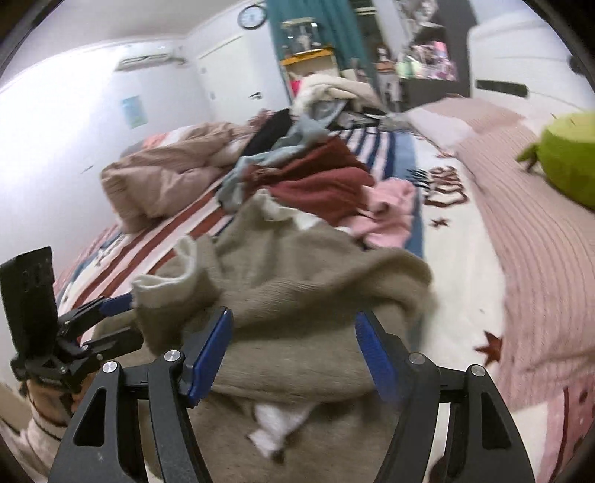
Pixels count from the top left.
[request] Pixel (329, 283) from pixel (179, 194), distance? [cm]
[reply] 71.2 cm
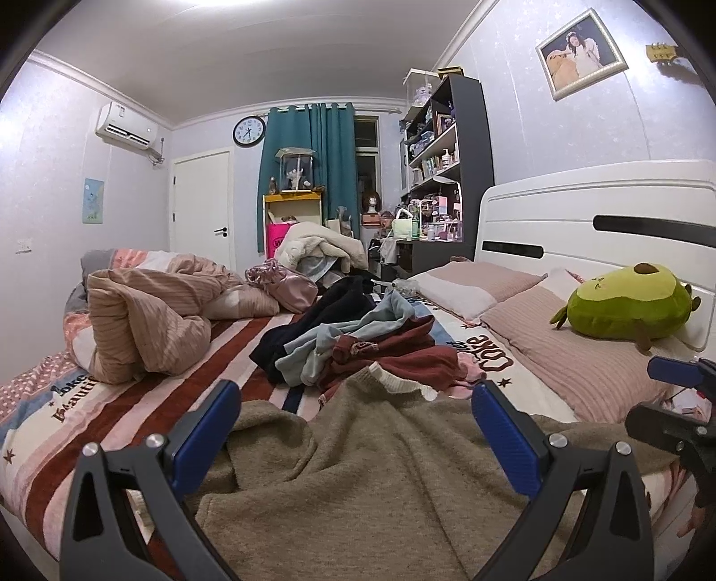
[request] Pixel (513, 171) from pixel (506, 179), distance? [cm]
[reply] 9.0 cm
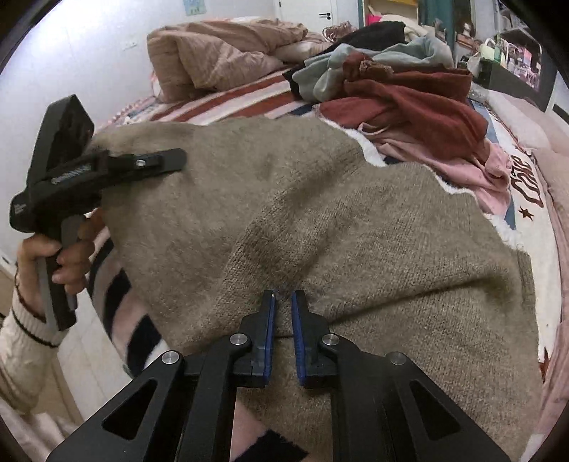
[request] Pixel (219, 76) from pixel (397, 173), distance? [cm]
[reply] 58.0 cm
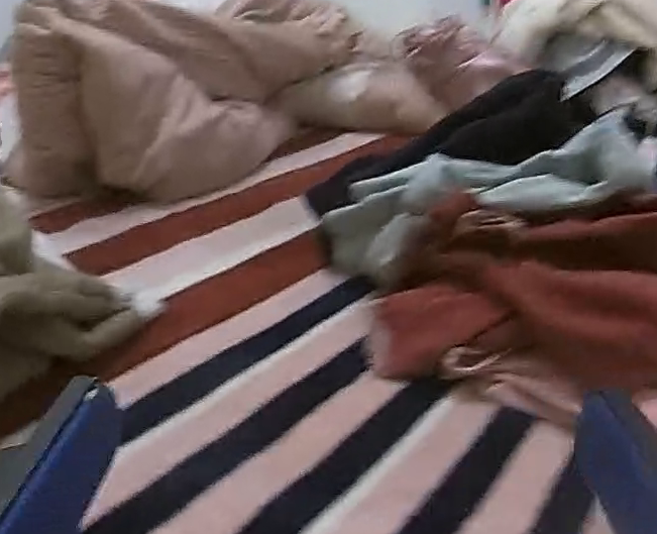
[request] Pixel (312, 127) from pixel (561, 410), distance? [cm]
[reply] 84.5 cm
